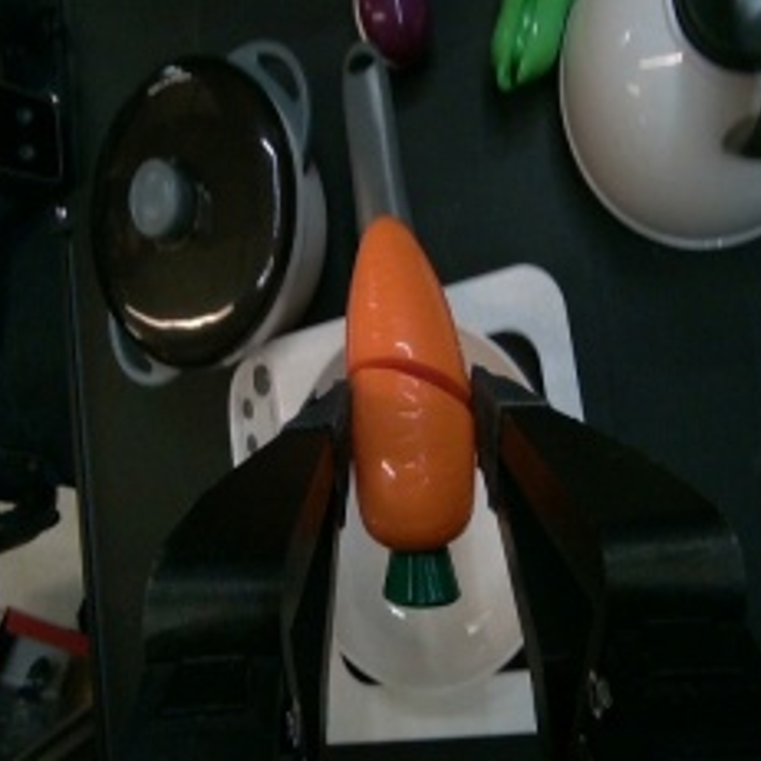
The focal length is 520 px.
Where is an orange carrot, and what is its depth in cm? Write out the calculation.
Pixel: (410, 380)
Endpoints: (352, 387), (470, 379)
Size in pixels = sqrt((470 - 352)^2 + (387 - 379)^2) = 118 px
Actual size ≈ 3.1 cm
Depth = focal length * actual size / size in pixels = 520 * 3.1 / 118 = 13.7 cm
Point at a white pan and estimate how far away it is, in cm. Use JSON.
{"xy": [462, 650], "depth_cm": 24.5}
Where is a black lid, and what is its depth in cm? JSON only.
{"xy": [196, 209], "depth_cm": 23.3}
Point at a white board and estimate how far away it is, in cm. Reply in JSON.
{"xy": [551, 331], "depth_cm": 23.6}
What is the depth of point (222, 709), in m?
0.066
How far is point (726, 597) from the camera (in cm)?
7.1
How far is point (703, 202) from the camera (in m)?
0.207
